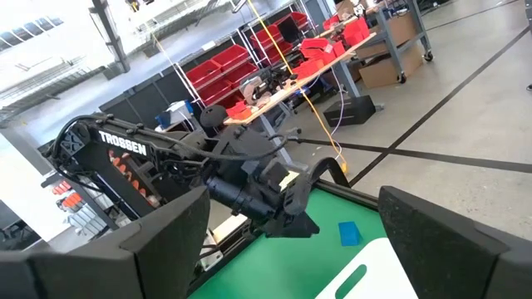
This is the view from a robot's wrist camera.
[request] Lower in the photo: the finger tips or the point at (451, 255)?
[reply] The point at (451, 255).
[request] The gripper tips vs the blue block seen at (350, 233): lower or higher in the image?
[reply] Higher.
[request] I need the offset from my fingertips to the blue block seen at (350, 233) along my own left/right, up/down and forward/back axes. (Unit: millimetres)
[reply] 134 mm to the right, 243 mm down and 291 mm forward.
